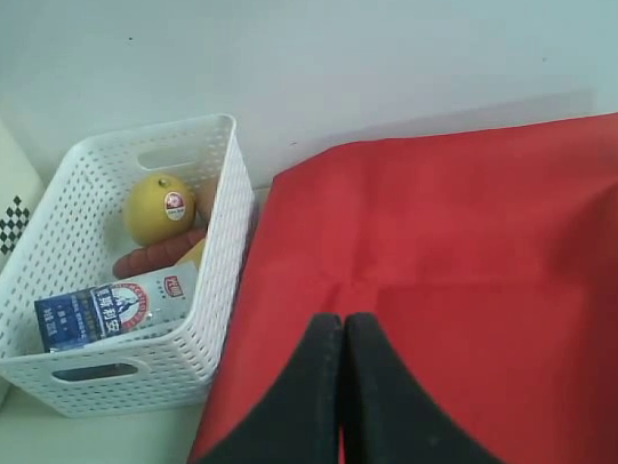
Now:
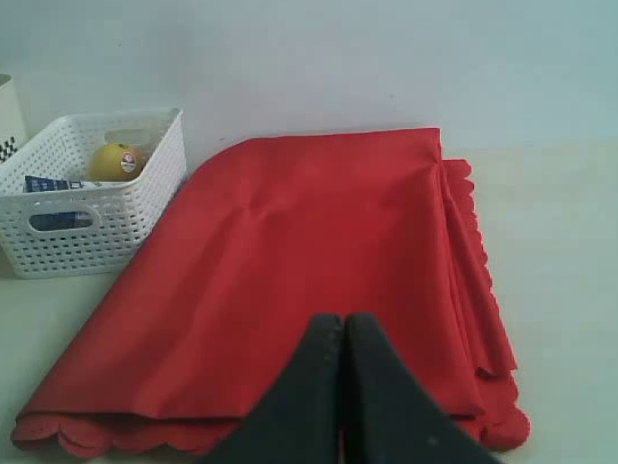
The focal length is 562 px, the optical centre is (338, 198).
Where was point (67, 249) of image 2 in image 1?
[114, 393]
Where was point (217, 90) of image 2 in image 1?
[280, 84]
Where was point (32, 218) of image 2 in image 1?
[56, 373]
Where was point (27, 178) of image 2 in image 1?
[38, 305]
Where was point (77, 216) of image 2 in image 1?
[115, 366]
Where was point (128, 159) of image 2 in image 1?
[174, 203]
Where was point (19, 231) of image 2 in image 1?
[44, 383]
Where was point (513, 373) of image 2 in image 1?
out of view
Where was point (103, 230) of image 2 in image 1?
[155, 374]
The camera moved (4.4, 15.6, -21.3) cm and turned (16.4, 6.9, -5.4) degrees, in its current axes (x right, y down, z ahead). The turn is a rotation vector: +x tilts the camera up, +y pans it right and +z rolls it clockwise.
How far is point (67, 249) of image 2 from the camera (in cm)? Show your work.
In image 1: (114, 393)
Lens distortion: small
Without the rotation = (114, 393) rotated by (-16.4, -6.9, 5.4) degrees = (-44, 588)
Parallax in y = 588 - 249 = 339 px
Pixels from centre = 588 - 198 = 390 px
Depth = (focal length × move down - pixels from centre × move ahead) / parallax = (562 × 15.6 - 390 × (-21.3)) / 339 = (8767.2 - (-8307)) / 339 = 17074.2 / 339 = 50.4 cm
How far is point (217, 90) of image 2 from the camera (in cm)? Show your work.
In image 1: (280, 84)
Lens distortion: small
Without the rotation = (280, 84) rotated by (-16.4, -6.9, 5.4) degrees = (215, 238)
Parallax in y = 238 - 90 = 148 px
Pixels from centre = 238 - 198 = 40 px
Depth = (focal length × move down - pixels from centre × move ahead) / parallax = (562 × 15.6 - 40 × (-21.3)) / 148 = (8767.2 - (-852)) / 148 = 9619.2 / 148 = 65.0 cm
